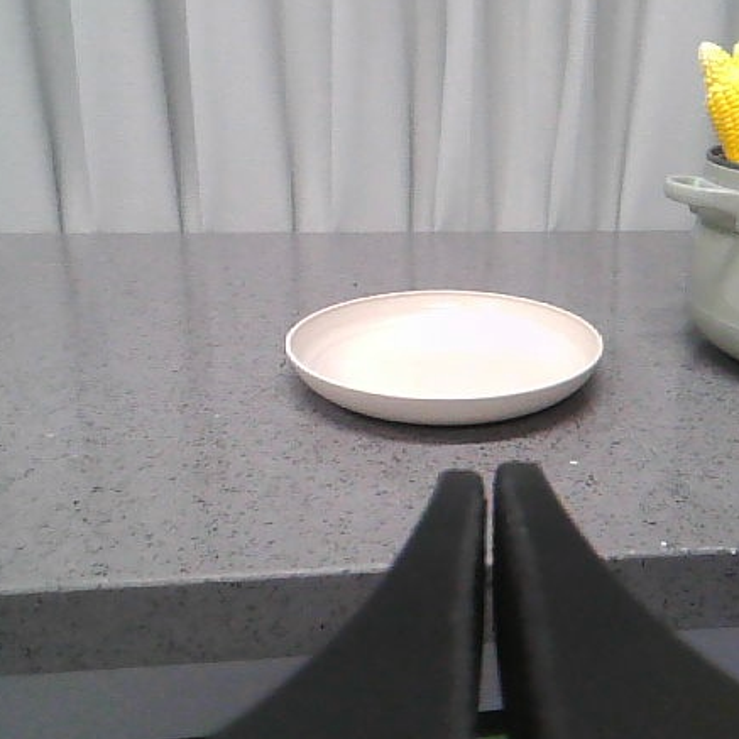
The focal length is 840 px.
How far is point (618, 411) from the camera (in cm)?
49.6
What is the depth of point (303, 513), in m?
0.384
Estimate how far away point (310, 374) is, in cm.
46.8
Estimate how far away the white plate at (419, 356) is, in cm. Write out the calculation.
Actual size ≈ 19.0 cm
Edge pixels: (290, 356), (599, 356)
Size in pixels = 599 − 290 = 309 px
Depth = focal length × actual size ÷ size in pixels = 840 × 19.0 ÷ 309 = 51.7 cm
